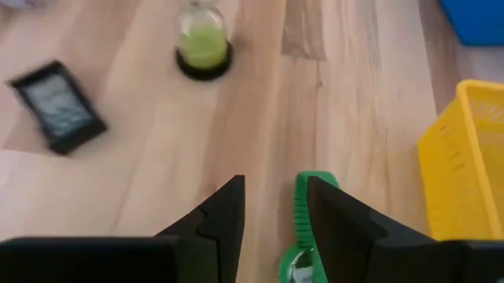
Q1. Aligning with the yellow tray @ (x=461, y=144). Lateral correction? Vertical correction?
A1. Right by 105 millimeters / up by 5 millimeters

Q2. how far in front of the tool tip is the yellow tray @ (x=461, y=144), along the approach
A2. Roughly 35 millimeters

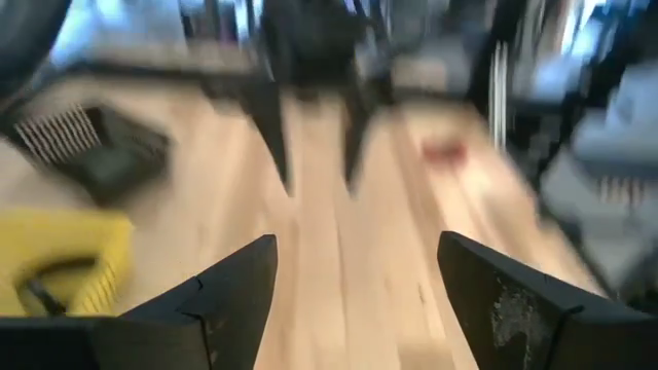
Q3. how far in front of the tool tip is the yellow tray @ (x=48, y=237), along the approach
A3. Roughly 154 millimeters

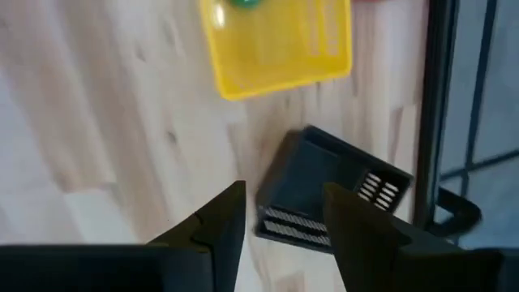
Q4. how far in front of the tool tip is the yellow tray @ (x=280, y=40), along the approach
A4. Roughly 171 millimeters

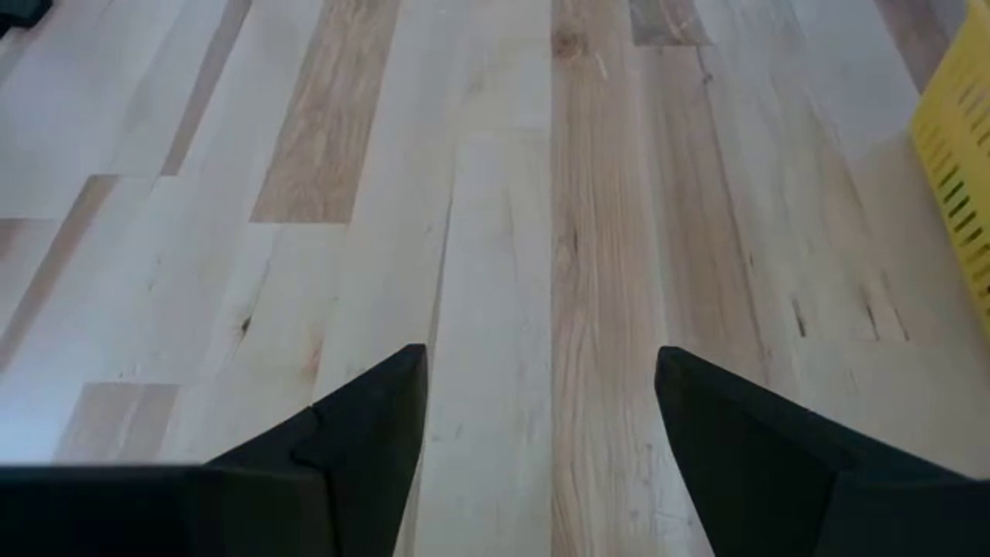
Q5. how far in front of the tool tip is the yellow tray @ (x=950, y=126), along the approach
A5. Roughly 110 millimeters

